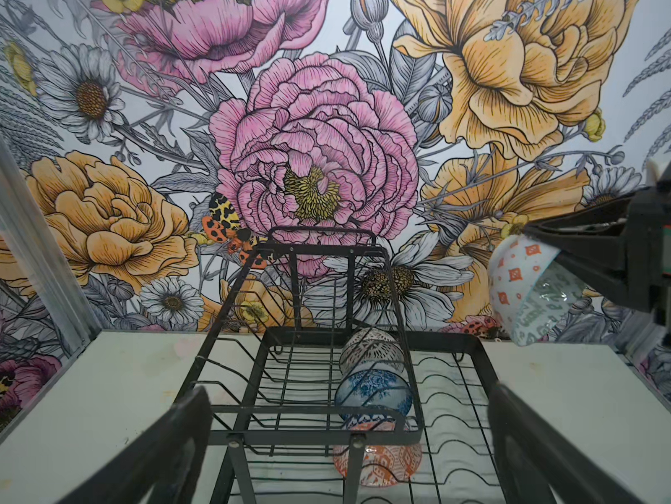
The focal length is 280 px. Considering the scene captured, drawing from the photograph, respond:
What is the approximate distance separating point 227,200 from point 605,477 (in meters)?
0.515

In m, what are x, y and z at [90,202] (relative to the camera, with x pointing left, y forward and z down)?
(0.418, 0.506, -0.080)

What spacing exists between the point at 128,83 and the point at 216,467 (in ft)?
1.732

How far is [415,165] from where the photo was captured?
450 millimetres

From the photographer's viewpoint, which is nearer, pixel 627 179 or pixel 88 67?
pixel 88 67

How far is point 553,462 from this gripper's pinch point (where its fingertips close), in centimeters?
5.6

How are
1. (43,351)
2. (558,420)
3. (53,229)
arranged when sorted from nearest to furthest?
(558,420)
(53,229)
(43,351)

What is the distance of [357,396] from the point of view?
417 mm

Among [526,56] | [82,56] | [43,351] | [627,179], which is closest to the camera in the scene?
[526,56]

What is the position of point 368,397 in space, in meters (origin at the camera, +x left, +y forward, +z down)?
(-0.048, 0.411, 0.194)

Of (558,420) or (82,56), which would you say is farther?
(558,420)

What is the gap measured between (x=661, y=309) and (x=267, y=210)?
0.474 metres

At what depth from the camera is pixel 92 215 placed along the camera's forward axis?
520 millimetres

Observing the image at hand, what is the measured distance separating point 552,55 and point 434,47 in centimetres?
16.6

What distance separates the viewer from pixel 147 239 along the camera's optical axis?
21.30 inches

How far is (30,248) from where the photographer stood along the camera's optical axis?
0.523m

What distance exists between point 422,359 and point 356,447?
361mm

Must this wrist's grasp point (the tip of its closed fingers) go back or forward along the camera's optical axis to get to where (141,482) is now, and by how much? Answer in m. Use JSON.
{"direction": "back", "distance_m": 0.030}

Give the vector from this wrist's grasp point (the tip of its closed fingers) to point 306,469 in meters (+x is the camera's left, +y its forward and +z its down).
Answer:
(0.044, 0.319, 0.241)

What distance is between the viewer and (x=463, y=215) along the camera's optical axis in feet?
1.601

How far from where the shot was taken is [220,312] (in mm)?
325

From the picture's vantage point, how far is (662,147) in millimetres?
416

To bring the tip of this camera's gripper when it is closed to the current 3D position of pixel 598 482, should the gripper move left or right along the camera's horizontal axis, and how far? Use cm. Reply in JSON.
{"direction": "right", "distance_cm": 5.1}

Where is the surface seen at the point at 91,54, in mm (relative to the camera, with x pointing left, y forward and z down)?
(331, 396, -252)

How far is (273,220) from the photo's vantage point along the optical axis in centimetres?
51.0

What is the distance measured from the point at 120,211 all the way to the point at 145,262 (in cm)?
10.1
